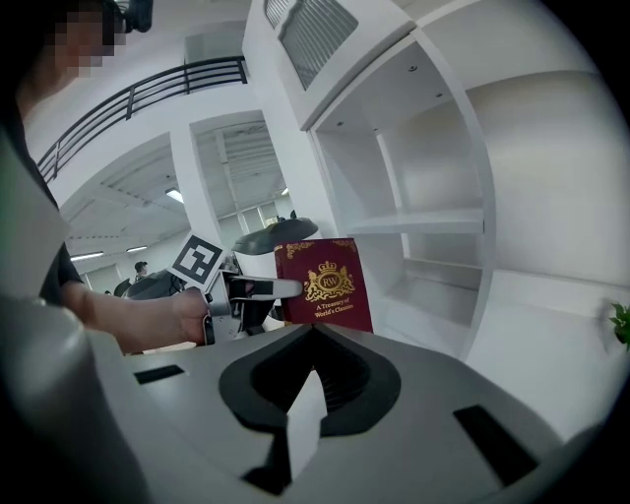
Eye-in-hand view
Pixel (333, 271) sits twenty-five centimetres from the camera.
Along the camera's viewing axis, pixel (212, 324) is sixteen centimetres out.
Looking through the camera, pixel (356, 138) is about thirty-three centimetres away.
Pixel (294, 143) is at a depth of ninety-two centimetres.
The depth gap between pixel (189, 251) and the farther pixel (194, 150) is eighty-seven centimetres.
